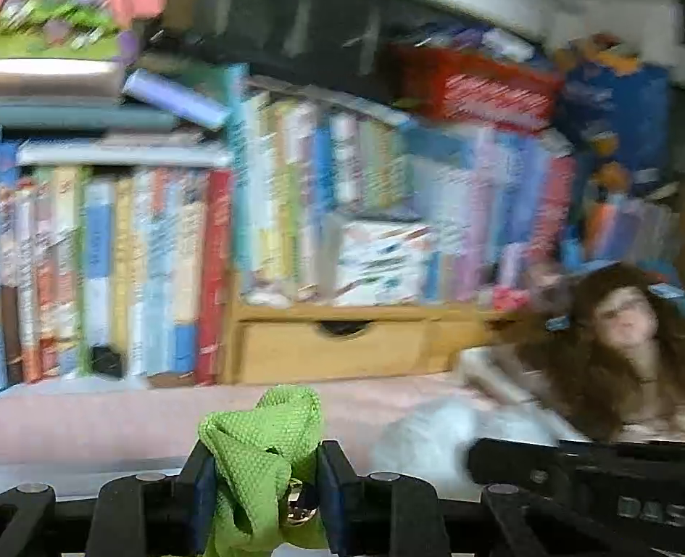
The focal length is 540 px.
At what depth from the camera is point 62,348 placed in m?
0.497

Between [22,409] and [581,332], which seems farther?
[581,332]

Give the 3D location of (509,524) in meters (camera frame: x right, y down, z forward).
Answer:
(0.029, 0.039, 0.080)

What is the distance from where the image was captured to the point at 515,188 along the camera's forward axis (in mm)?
708

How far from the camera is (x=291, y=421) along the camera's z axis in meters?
0.147

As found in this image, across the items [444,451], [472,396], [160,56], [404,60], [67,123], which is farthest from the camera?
[404,60]

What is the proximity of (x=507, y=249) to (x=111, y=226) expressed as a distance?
0.514 metres

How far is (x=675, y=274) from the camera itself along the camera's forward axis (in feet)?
2.481

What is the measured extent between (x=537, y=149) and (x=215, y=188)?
0.446m

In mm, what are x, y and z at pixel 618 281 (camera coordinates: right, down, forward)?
(306, -2, 544)

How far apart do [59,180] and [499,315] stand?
21.66 inches

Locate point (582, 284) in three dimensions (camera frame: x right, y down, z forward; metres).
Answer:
(0.273, 0.003, 0.572)

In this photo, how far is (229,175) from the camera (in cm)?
49.6

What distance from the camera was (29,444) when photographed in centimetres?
39.2

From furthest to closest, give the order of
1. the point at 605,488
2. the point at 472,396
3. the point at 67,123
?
the point at 472,396, the point at 67,123, the point at 605,488

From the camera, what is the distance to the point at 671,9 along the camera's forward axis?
2.073ft

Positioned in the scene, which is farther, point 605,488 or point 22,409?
point 22,409

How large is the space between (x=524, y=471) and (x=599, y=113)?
69.3 cm

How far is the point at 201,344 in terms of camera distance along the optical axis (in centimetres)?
55.0

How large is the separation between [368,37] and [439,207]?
0.350 m

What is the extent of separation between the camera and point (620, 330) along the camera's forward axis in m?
0.527

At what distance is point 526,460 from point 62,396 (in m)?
0.449

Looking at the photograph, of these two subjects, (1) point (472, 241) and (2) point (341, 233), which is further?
(1) point (472, 241)
